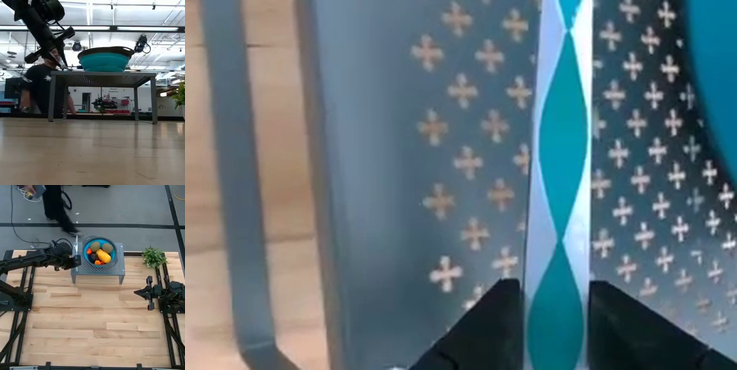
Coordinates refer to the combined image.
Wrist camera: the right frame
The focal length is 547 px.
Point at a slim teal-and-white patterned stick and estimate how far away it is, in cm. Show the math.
Location: (562, 159)
Endpoints: (530, 190), (589, 192)
Size in the image = √((589 − 530)² + (192 − 190)²) = 59 px
True size ≈ 1.1 cm
Distance = focal length × true size / size in the image = 547 × 1.1 / 59 = 10.2 cm
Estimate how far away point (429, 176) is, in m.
0.117
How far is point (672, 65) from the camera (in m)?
0.162
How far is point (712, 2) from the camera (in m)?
0.140
